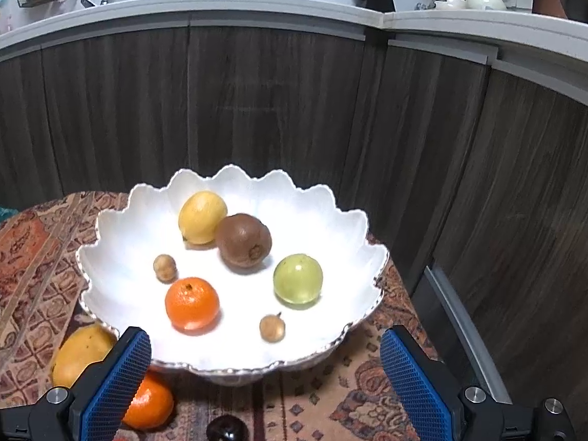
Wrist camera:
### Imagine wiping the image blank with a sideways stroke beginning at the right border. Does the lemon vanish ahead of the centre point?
No

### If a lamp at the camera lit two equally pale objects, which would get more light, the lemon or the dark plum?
The dark plum

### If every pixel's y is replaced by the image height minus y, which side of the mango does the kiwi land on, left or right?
Right

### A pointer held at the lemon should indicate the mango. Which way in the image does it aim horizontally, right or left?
Left

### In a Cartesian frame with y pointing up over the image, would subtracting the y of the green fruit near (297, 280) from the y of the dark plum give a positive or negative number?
Negative

